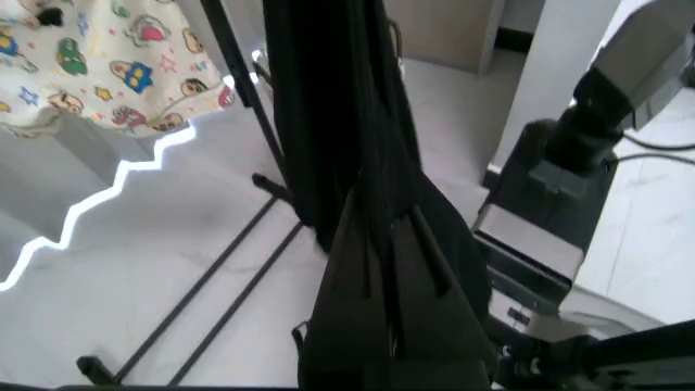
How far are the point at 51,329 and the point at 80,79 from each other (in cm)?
89.6

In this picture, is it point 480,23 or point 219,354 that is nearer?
point 219,354

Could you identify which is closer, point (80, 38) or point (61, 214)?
point (80, 38)

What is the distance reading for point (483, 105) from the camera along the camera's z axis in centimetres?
139.7

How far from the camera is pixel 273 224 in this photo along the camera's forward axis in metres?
1.184

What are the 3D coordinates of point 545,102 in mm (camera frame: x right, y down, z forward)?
(477, -224, 823)

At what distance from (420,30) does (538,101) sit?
33.40 inches

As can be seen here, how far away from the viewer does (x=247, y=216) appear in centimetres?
121.0

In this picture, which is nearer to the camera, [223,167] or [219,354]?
[219,354]

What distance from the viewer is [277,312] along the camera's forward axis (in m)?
1.007

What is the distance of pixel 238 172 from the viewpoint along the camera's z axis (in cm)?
132.4

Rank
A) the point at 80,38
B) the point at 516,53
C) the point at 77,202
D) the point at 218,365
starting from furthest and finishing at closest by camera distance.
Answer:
the point at 516,53
the point at 77,202
the point at 218,365
the point at 80,38

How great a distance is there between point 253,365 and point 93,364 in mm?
433

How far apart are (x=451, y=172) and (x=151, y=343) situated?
1072 mm

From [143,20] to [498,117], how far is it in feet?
4.068

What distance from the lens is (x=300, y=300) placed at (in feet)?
3.358

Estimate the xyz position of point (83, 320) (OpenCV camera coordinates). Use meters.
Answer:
(-0.771, 0.366, 1.036)

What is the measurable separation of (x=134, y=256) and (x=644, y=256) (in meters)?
1.562

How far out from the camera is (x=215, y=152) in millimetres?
1374

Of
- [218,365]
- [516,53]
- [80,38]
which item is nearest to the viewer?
[80,38]

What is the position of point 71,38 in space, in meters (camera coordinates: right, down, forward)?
(-0.368, -0.215, 0.472)

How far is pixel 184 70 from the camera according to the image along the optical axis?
53.0cm

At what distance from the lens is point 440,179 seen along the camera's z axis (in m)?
1.221
